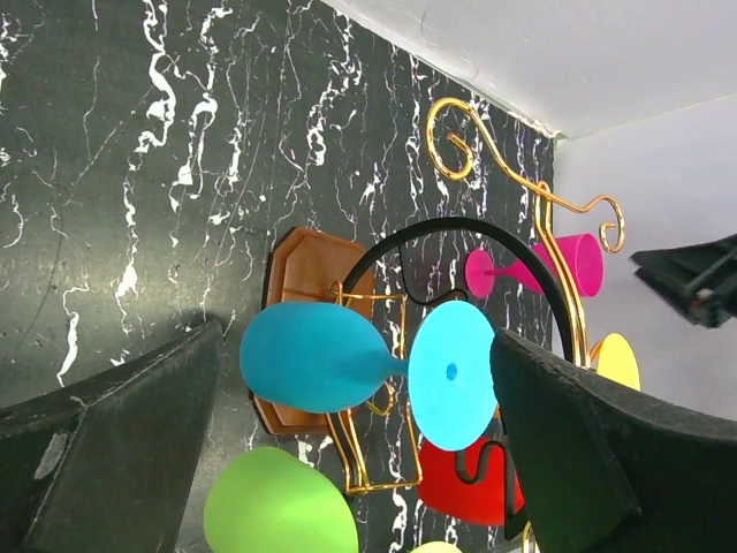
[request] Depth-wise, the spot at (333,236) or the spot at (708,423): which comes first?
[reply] the spot at (708,423)
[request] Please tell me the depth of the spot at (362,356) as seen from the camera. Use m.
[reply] 0.27 m
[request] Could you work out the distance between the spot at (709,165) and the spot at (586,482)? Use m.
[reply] 0.85 m
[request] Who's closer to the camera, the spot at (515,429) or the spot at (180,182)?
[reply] the spot at (515,429)
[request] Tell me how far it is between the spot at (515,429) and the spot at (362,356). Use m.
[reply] 0.16 m
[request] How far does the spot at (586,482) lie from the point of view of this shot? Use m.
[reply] 0.08 m
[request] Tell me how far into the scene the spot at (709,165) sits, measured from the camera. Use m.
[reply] 0.72 m
